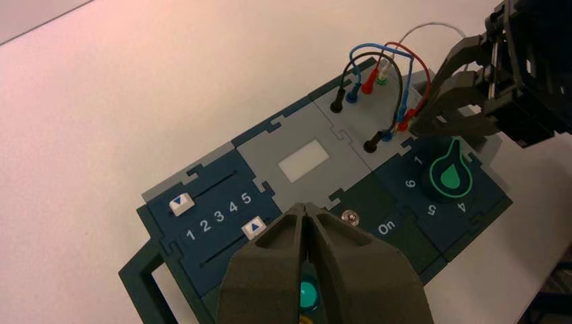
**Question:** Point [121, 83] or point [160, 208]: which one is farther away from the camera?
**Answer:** point [121, 83]

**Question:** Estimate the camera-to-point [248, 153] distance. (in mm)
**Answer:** 297

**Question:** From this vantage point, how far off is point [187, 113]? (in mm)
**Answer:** 404

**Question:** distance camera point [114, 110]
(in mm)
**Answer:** 398

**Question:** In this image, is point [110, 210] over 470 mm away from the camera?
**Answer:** no

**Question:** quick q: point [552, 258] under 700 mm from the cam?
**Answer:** yes

